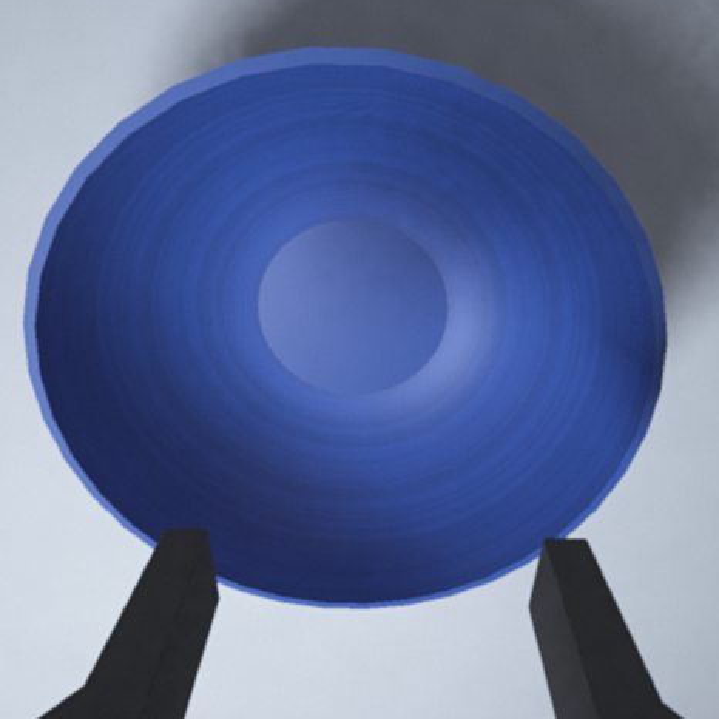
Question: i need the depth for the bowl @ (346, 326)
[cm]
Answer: 22.3 cm or so.

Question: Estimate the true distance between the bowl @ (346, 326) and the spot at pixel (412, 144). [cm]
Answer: About 7.2 cm, straight-line.

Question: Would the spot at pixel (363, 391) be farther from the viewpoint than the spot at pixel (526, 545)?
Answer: yes

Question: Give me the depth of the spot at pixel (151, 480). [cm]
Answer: Looks like 20.3 cm.

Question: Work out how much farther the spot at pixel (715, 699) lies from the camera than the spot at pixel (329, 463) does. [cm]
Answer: Depth difference is 9.9 cm.

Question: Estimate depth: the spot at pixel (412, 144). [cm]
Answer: Estimated at 17.5 cm.

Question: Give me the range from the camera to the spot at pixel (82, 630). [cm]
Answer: Close to 31.8 cm.

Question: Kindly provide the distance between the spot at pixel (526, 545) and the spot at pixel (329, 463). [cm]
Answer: 8.3 cm

